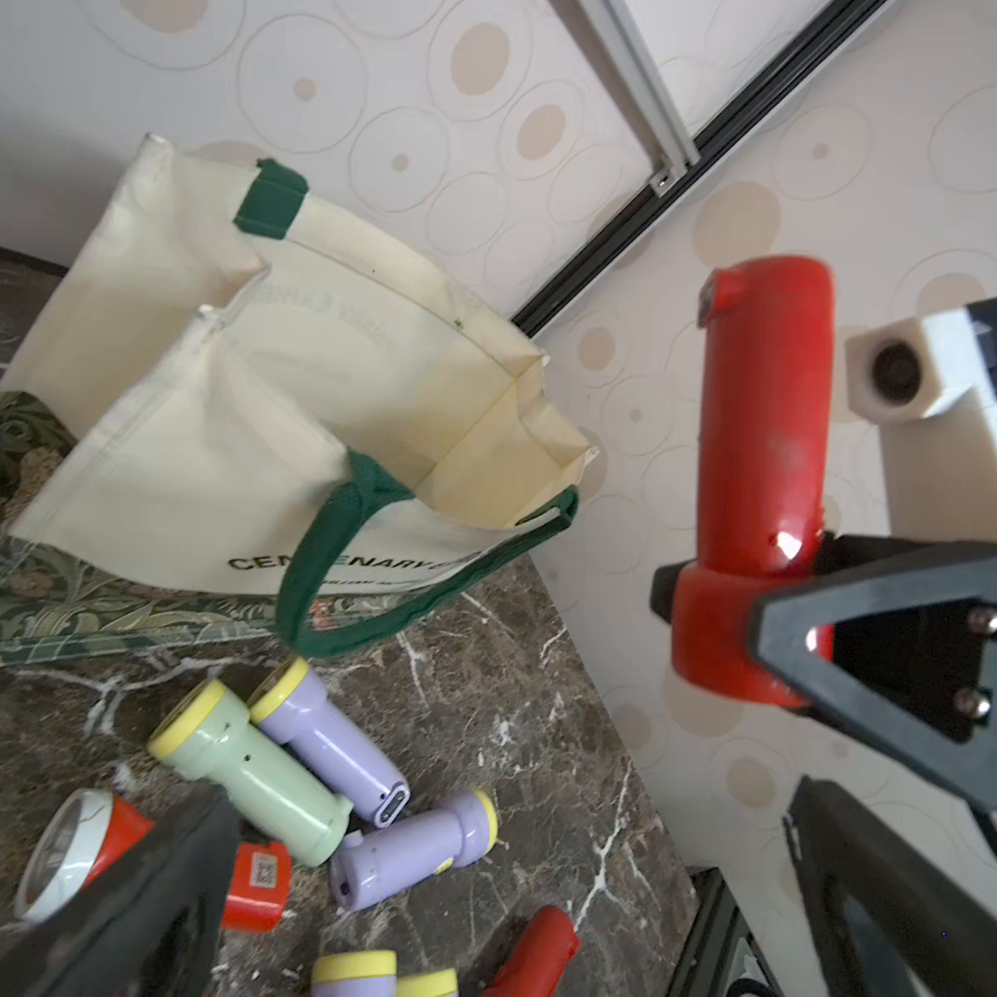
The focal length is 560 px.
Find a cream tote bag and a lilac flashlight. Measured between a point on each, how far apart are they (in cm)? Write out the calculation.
Cream tote bag: at (277, 444), depth: about 21.5 cm
Lilac flashlight: at (294, 711), depth: about 35.3 cm
Difference in the image plane: about 15.3 cm
Depth difference = 35.3 - 21.5 = 13.8 cm
Distance = sqrt(difference in the image plane^2 + depth difference^2) = sqrt(15.3^2 + 13.8^2) = 20.6 cm
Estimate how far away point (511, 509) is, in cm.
45.7
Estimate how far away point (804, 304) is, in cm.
15.9
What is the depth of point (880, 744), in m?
0.147
